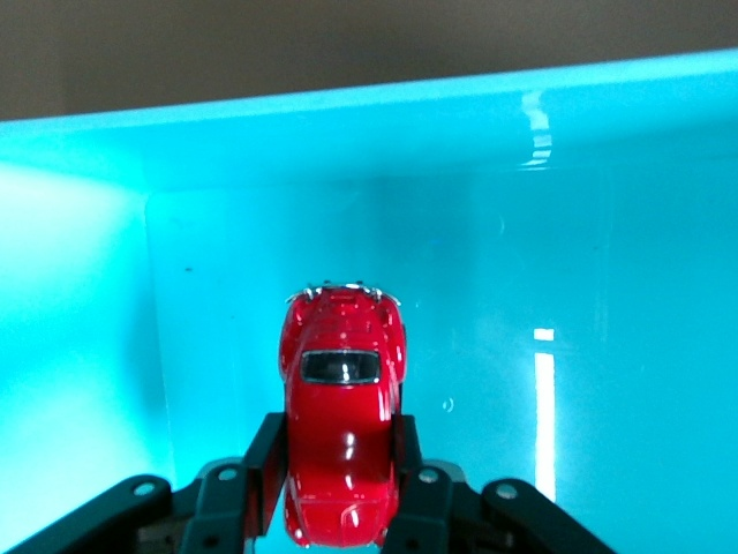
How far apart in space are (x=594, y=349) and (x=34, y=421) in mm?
237

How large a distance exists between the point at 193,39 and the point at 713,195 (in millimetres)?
244

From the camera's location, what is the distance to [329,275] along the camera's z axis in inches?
8.43

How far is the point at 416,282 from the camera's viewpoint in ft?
0.688

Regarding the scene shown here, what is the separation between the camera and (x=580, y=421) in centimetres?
21.1

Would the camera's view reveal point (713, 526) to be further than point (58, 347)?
Yes

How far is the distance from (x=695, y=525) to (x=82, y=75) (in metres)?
0.373

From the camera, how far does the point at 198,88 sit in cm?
21.7

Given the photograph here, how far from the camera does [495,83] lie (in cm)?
10.3

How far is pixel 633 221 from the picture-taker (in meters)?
0.190

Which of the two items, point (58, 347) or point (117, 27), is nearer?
point (58, 347)

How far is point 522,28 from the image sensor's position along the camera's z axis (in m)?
0.191

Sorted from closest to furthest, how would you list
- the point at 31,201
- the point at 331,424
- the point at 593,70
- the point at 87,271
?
the point at 593,70, the point at 331,424, the point at 31,201, the point at 87,271

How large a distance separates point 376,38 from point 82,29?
0.152m

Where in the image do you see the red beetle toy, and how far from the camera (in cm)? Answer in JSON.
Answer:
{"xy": [343, 404], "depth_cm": 14.1}

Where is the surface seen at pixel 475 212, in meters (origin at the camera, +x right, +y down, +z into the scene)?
(0.046, -0.029, 0.199)

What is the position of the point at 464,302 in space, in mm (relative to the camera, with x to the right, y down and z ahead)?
(43, 11, 209)

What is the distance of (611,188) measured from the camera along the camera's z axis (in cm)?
18.9
